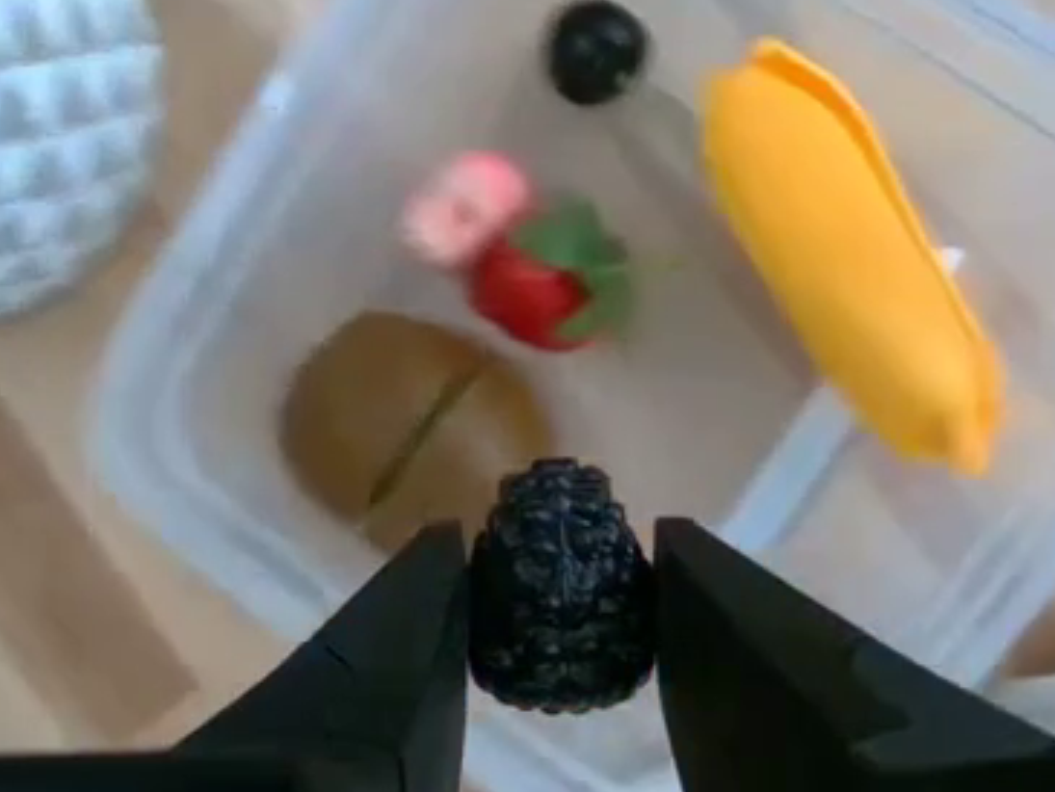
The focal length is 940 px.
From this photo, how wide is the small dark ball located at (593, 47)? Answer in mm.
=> Approximately 23 mm.
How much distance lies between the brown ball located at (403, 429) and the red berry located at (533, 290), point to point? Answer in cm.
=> Approximately 4.2 cm.
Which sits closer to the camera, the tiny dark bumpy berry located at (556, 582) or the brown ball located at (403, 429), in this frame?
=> The tiny dark bumpy berry.
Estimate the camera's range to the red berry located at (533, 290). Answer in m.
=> Approximately 0.209 m.
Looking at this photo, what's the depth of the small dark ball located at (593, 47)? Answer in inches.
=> Approximately 8.4 in.
